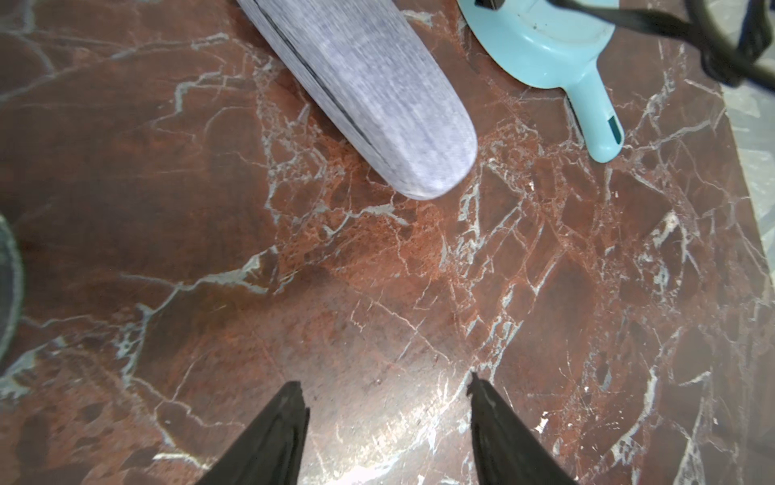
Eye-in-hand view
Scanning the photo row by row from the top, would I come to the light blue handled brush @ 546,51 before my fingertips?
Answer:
yes
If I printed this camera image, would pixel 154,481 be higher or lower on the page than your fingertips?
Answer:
lower
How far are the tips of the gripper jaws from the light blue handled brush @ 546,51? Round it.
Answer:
roughly 9 inches
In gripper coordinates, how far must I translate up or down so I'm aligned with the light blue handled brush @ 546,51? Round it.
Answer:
up 4 inches
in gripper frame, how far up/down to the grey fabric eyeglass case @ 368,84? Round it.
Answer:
up 4 inches
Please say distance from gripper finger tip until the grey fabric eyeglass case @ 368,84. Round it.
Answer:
roughly 5 inches
